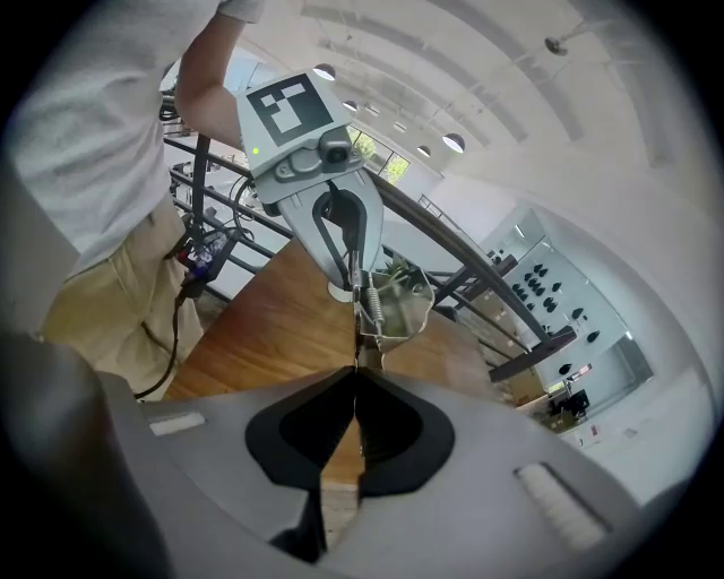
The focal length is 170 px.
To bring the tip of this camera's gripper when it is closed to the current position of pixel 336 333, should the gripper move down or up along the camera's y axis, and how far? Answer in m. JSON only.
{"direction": "down", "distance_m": 0.060}

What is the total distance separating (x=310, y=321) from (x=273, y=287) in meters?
0.123

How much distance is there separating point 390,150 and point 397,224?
5.168m

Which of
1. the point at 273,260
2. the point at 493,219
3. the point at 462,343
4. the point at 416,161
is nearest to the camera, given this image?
the point at 273,260

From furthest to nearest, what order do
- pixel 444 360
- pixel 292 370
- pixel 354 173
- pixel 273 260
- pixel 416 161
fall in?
pixel 416 161
pixel 444 360
pixel 273 260
pixel 292 370
pixel 354 173

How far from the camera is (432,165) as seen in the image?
205.00 inches

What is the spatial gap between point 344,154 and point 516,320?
4324 mm

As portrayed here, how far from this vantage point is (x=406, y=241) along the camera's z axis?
7.387 feet

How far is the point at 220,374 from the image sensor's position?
0.711 feet

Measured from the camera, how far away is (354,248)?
167mm

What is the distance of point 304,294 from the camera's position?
0.424 meters

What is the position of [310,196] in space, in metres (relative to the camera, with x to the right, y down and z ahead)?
(-0.046, -0.084, 0.145)

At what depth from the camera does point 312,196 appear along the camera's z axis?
0.476 ft

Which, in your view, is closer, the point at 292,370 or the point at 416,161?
the point at 292,370

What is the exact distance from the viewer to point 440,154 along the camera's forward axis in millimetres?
4809

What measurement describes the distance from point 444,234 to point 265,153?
2.262 ft

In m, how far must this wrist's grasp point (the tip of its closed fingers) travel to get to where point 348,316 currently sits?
0.352

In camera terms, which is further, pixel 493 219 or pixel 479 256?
pixel 493 219

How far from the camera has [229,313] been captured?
0.951 feet

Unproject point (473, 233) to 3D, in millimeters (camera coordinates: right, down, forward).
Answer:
(2407, -1120, 3169)

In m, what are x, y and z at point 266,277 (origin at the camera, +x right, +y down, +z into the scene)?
(-0.233, -0.021, 0.393)

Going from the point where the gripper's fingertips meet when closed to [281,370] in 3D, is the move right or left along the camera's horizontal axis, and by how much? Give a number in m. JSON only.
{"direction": "left", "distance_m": 0.139}

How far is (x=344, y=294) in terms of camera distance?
451 millimetres

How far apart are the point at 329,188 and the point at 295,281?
1.077 feet

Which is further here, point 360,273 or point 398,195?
point 398,195

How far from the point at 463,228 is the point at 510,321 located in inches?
89.67

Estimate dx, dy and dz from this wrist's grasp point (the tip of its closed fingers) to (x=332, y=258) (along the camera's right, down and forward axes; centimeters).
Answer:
(-2.0, -7.9, 5.3)
